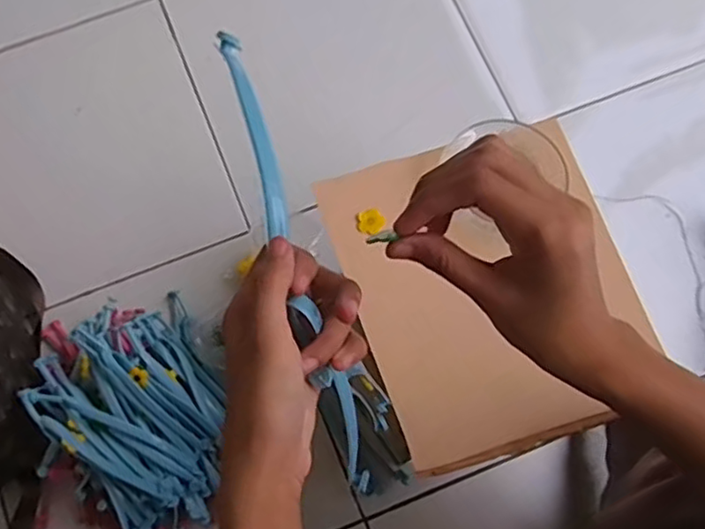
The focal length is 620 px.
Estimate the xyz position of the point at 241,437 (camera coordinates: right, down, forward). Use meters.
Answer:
(-0.050, 0.079, 0.273)

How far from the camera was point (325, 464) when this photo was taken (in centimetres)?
72.8

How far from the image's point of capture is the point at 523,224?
25.9 cm

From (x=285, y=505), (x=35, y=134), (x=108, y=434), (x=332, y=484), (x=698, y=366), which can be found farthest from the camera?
(x=35, y=134)

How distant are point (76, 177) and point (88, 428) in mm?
368

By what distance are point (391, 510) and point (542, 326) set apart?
506 millimetres

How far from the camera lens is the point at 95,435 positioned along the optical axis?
2.138 ft

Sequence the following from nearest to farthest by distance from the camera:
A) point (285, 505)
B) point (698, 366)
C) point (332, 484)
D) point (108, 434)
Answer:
point (285, 505)
point (108, 434)
point (332, 484)
point (698, 366)

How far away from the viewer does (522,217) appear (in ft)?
0.85

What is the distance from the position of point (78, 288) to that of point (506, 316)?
26.54 inches

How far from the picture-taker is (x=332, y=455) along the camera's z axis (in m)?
0.73

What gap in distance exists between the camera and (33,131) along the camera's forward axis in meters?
0.88

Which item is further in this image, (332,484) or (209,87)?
(209,87)

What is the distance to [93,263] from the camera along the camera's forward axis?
820 mm

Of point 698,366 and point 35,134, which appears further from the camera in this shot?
point 35,134

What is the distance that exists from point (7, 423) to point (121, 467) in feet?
0.43

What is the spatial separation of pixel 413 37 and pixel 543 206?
736 mm

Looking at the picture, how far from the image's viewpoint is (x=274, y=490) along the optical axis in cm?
27.2

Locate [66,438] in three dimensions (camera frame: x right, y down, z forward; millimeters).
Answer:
(-300, 185, 642)

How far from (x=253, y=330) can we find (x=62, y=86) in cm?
77.8

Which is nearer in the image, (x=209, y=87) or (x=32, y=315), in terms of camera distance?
(x=32, y=315)

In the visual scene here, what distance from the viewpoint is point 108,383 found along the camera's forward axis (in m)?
0.65

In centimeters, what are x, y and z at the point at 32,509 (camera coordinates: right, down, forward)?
(-37.0, 28.5, 69.8)
